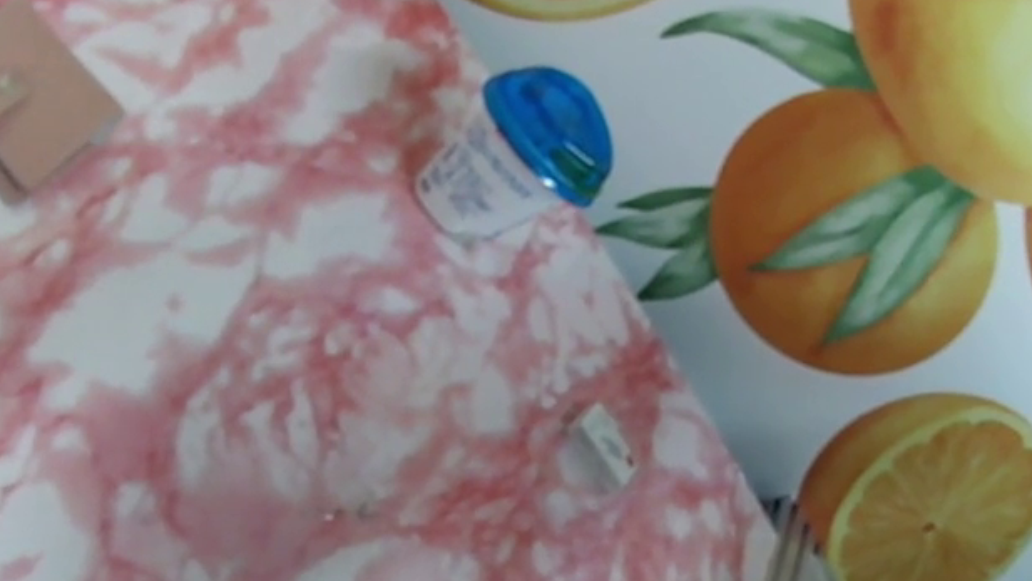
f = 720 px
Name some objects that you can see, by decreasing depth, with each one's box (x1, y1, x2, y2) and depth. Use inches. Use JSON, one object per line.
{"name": "small white eraser", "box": [570, 404, 637, 489], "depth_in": 18.9}
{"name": "white cup with blue lid", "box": [415, 67, 612, 238], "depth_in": 15.1}

